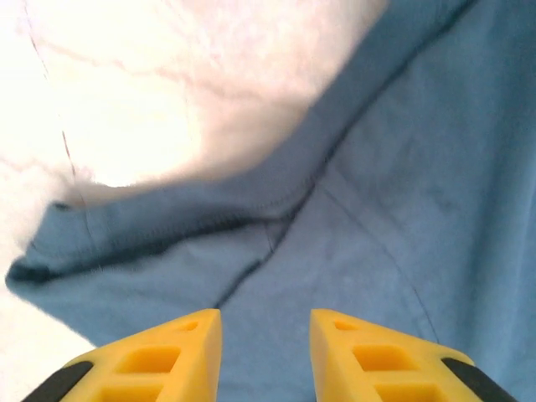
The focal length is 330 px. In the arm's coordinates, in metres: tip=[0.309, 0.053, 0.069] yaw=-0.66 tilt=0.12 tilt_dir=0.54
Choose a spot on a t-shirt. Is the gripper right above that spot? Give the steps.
T-shirt: pixel (402, 185)
Spot straight below the gripper: (260, 254)
Error right in the image: about 0.057 m
Error up in the image: about 0.026 m
Image right, in the arm's axes = (cos(yaw), sin(yaw)) = (cos(-0.66), sin(-0.66)) = (0.790, -0.613)
Image up, in the arm's axes = (-sin(yaw), cos(yaw)) = (0.613, 0.790)
Move = error right * image right + error up * image up = 0.057 * (0.790, -0.613) + 0.026 * (0.613, 0.790) = (0.061, -0.014) m
New position = tip + move = (0.309, 0.053) + (0.061, -0.014) = (0.370, 0.039) m
Distance to move = sqrt(0.061^2 + (-0.014)^2) = 0.063 m
Lined up (within 0.02 m)? 0.063 >= 0.02, so no
